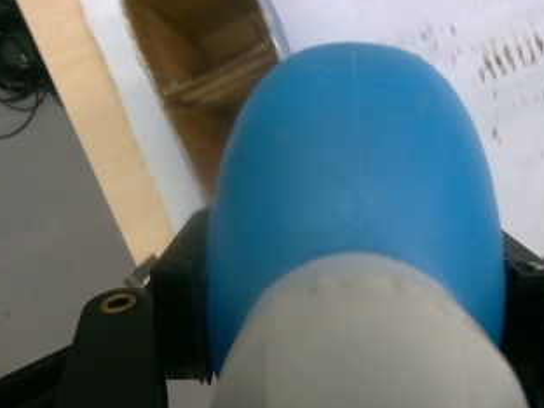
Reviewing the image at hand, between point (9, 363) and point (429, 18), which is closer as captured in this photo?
point (429, 18)

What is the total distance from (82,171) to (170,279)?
1.338 metres

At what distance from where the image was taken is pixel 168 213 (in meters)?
0.514

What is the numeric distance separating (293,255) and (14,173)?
4.990 feet

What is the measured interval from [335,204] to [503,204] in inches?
17.54

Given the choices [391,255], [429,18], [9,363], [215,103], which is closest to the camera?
[391,255]

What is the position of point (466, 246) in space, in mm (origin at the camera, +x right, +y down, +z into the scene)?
(38, 8, 71)

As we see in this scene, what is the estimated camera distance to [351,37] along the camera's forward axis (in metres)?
0.427

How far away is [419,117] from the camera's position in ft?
0.242

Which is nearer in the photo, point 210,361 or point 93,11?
point 210,361

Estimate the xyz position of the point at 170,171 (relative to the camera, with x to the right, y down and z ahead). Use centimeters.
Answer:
(-13.1, -4.2, 50.1)

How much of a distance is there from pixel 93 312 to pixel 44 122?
4.624 feet

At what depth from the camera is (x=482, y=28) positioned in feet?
1.317

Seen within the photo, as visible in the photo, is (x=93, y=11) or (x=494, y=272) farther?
(x=93, y=11)

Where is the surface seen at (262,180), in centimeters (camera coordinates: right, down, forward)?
(-0.2, -0.5, 7.6)

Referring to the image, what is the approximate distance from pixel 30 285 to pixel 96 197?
429 millimetres

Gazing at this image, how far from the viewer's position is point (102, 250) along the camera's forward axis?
1311mm

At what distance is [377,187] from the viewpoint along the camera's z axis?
0.229 feet

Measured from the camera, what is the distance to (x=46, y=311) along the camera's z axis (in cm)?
139.7

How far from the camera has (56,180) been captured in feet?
4.243

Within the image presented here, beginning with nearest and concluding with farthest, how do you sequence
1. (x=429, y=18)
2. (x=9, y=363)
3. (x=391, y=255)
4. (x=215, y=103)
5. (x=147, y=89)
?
(x=391, y=255) < (x=215, y=103) < (x=429, y=18) < (x=147, y=89) < (x=9, y=363)

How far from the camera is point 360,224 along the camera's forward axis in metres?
0.069

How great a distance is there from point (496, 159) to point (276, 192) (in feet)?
1.433
